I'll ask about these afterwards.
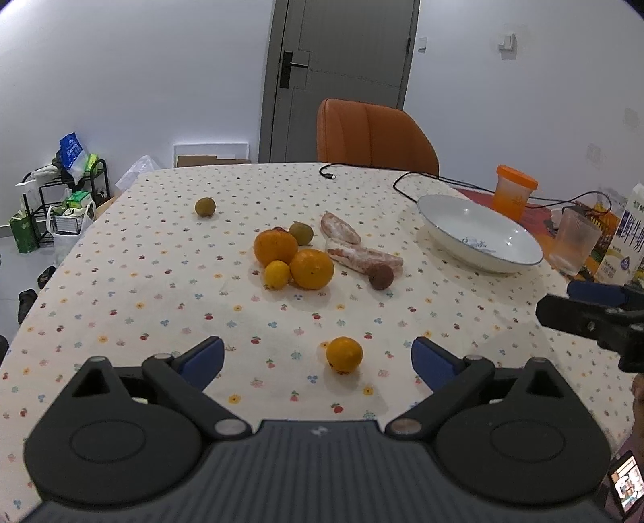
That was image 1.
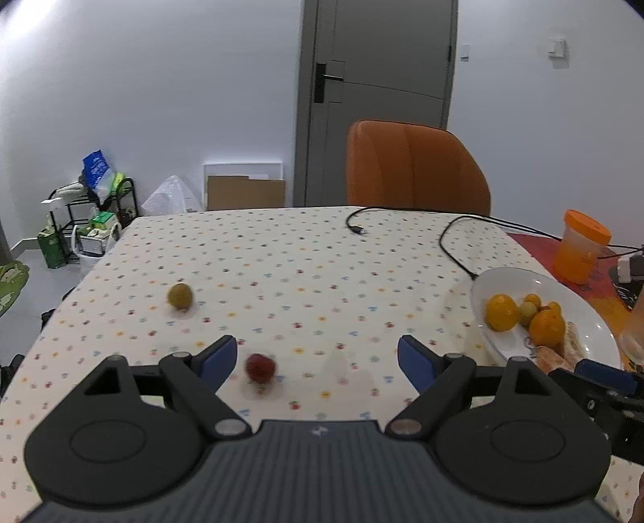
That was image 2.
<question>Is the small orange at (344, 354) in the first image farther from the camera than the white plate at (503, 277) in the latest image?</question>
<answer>nope</answer>
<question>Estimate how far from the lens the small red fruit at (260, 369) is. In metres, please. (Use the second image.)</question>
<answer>~0.214 m</answer>
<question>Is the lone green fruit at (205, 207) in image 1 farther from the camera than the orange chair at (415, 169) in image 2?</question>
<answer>nope</answer>
